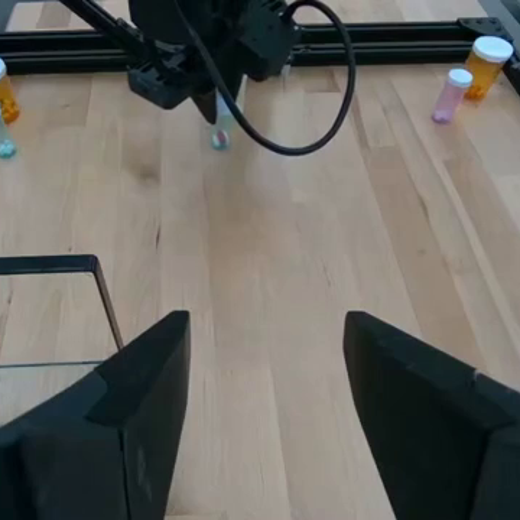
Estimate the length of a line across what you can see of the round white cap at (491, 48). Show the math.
Real size ≈ 4.5 cm
Endpoints: (475, 40), (509, 57)
Size in pixels = √((509 - 475)² + (57 - 40)²) = 38 px
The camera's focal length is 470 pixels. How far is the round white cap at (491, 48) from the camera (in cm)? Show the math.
Depth = focal length × real size / size in pixels = 470 × 4.5 / 38 = 55.7 cm
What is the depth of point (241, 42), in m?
0.401
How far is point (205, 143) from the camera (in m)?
0.564
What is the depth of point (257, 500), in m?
0.348
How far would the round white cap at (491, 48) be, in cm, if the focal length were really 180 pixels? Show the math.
Depth = focal length × real size / size in pixels = 180 × 4.5 / 38 = 21.3 cm
